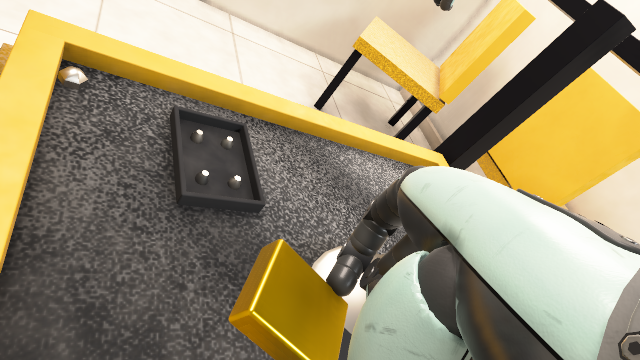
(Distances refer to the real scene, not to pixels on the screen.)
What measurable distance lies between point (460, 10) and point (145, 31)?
194.6 centimetres

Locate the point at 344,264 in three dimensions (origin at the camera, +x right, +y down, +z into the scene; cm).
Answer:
(1.2, 4.0, 18.0)

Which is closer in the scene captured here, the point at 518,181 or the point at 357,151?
the point at 357,151

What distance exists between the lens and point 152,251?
1.167ft

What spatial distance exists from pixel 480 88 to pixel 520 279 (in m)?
2.601

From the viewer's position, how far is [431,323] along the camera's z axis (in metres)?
0.081

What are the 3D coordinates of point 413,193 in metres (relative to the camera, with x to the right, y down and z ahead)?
(0.029, 0.004, 0.116)

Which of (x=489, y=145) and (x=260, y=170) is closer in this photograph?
(x=260, y=170)

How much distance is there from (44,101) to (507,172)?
1.616 m

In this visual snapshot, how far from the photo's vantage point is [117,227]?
35.1 centimetres

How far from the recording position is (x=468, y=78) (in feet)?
5.595

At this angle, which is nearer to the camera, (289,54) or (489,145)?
(489,145)

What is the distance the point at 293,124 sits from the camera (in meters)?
0.613

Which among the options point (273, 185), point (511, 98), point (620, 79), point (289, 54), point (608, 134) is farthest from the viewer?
point (289, 54)

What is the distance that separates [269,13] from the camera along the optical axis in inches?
86.13

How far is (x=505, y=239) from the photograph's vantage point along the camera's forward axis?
2.91 inches

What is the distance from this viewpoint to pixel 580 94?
4.640 ft

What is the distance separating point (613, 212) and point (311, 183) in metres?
1.778

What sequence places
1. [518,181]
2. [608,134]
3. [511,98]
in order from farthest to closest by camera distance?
[518,181]
[608,134]
[511,98]

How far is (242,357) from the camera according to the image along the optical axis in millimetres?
340

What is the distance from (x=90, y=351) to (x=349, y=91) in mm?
2248

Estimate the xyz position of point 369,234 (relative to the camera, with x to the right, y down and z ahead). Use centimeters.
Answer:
(2.4, 2.6, 18.0)

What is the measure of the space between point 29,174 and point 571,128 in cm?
162.7
